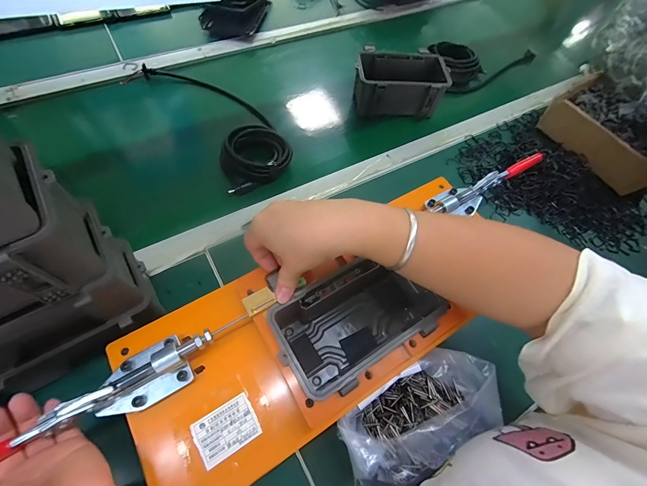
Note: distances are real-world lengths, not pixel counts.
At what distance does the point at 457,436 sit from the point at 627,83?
2.356 ft

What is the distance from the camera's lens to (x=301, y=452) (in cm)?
34.4

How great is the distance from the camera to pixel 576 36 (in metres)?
1.39

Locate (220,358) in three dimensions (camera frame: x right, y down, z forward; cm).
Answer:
(-10.5, 11.8, 31.2)

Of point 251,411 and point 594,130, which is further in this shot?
point 594,130

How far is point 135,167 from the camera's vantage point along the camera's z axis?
4.949 feet

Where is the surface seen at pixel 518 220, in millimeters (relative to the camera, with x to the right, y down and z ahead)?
(337, -38, 527)

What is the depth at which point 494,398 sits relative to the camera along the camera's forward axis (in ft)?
1.10

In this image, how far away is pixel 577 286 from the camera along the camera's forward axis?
0.789 feet

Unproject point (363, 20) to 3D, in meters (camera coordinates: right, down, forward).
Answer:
(0.103, -0.569, 0.780)

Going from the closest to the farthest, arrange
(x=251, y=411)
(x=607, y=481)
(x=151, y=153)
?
(x=607, y=481)
(x=251, y=411)
(x=151, y=153)

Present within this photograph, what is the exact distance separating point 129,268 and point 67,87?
50.3cm

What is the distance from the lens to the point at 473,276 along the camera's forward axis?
0.26 m

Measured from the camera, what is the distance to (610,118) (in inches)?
23.69

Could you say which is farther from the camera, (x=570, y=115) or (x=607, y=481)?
(x=570, y=115)

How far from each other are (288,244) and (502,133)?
22.77 inches

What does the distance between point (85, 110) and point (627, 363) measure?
172.6cm

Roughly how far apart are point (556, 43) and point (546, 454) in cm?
162.1

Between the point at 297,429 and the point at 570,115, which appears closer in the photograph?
the point at 297,429

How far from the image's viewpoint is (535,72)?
0.85m

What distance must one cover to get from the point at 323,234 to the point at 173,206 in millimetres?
1638

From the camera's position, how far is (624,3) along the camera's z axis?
24.14 inches

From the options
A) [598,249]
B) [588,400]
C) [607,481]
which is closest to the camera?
[607,481]
